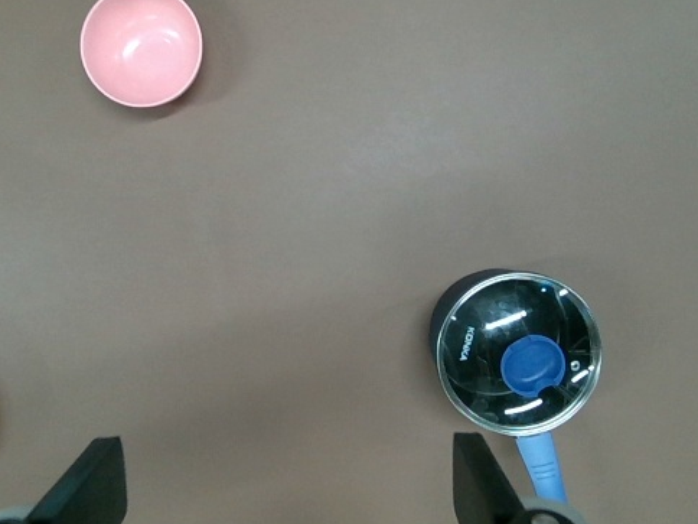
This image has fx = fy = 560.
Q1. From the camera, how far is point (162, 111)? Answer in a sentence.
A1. Measured from the camera, point (162, 111) is 0.659 m away.

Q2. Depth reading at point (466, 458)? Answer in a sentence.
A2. The distance from the camera to point (466, 458) is 0.137 m.

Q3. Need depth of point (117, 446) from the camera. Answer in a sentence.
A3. Measured from the camera, point (117, 446) is 0.148 m away.

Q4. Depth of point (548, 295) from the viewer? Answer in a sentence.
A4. The scene depth at point (548, 295) is 0.601 m.

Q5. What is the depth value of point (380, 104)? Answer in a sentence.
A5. The picture puts point (380, 104) at a depth of 0.659 m.

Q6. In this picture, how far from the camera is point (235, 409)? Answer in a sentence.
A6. From the viewpoint of this photo, point (235, 409) is 0.691 m away.

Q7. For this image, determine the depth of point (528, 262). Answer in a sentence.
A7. Looking through the camera, point (528, 262) is about 0.677 m away.

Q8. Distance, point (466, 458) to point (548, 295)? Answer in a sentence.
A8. Between point (466, 458) and point (548, 295), the distance is 0.499 m.

